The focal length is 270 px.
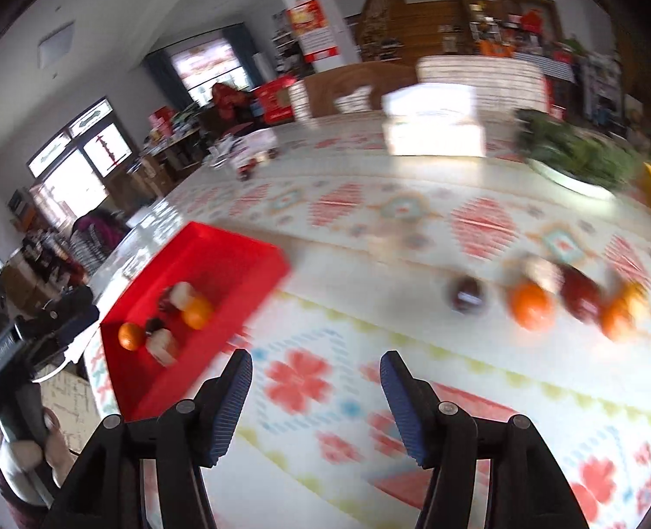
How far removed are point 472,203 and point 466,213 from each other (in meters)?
0.022

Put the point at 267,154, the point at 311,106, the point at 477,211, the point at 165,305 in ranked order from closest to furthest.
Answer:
the point at 477,211, the point at 165,305, the point at 267,154, the point at 311,106

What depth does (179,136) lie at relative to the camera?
3.157 m

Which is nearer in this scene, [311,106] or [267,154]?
[267,154]

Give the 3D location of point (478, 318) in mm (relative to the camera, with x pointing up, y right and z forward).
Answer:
(-38, 115, 174)

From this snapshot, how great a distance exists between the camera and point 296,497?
0.404ft

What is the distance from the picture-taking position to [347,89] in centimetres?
78.7

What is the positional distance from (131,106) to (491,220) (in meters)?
6.107

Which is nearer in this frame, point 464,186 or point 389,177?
point 464,186

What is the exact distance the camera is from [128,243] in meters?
0.602

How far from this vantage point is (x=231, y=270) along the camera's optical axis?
0.310 m

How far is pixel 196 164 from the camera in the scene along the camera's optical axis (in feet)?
11.520

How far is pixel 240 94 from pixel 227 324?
12.359ft

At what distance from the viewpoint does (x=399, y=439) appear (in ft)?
0.445

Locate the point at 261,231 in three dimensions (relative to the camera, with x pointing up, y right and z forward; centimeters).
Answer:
(4.5, -8.6, 35.3)

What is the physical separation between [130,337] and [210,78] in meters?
6.758

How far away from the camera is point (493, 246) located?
213 mm

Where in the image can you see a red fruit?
(581, 296)

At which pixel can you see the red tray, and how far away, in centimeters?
(250, 255), 31.7 centimeters

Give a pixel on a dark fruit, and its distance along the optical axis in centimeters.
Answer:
(466,293), 16.9 centimeters
